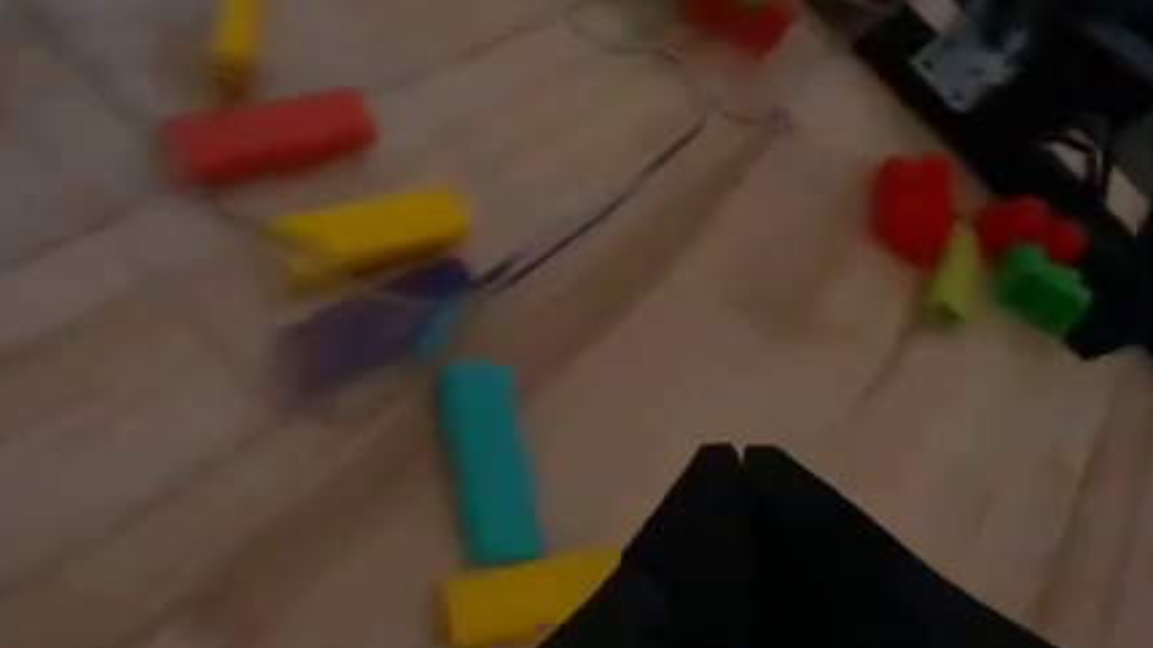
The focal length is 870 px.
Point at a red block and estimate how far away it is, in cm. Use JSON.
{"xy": [262, 141], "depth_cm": 32.3}
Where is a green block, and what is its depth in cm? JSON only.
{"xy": [1036, 289], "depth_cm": 54.0}
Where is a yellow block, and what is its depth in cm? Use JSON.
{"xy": [356, 237], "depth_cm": 32.3}
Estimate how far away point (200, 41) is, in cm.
34.9
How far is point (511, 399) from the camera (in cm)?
32.7
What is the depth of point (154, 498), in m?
0.265
